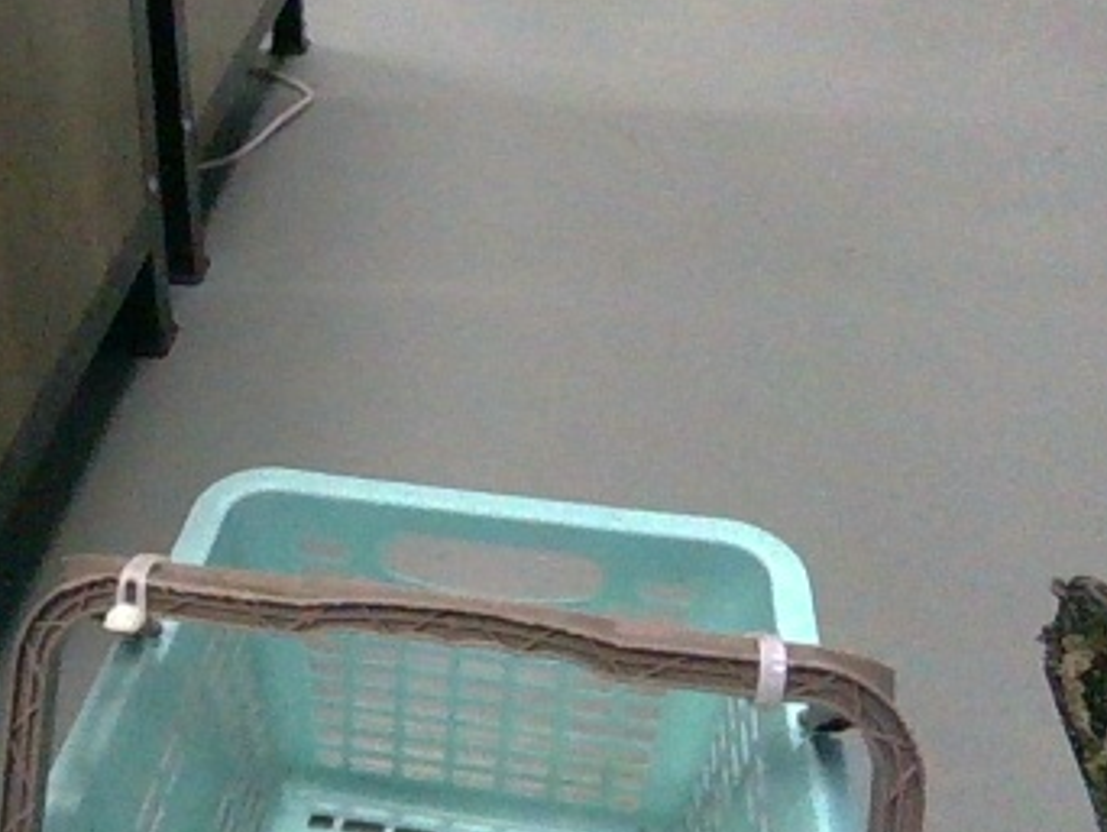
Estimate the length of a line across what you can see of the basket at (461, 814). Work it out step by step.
Actual size ≈ 27.5 cm
Opposite edges: (8, 793), (920, 793)
Apparent size = 920 − 8 = 912 px
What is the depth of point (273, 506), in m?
0.60
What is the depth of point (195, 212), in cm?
117.7
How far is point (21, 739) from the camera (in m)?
0.41
